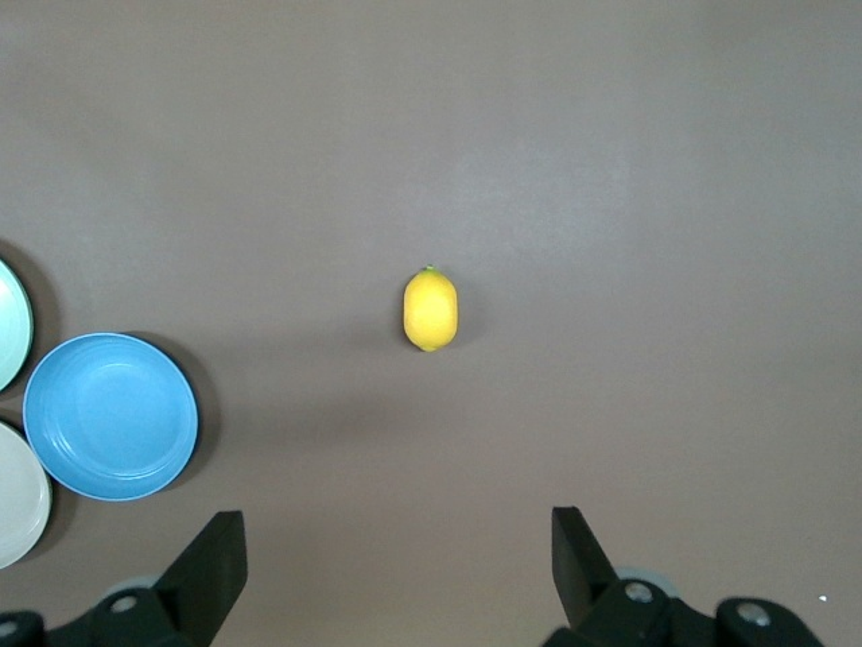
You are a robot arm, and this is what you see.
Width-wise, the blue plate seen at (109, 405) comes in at 19.8 centimetres.
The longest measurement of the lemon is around 8.9 centimetres.
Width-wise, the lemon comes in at 5.4 centimetres.
